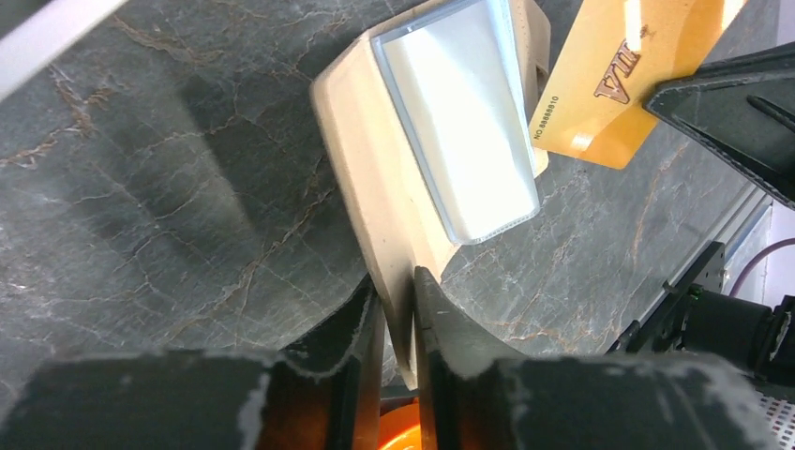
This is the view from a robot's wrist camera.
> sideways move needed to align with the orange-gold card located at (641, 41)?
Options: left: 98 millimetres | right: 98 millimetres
right: 98 millimetres
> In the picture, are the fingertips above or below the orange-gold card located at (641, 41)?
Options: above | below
below
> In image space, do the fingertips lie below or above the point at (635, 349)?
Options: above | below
above
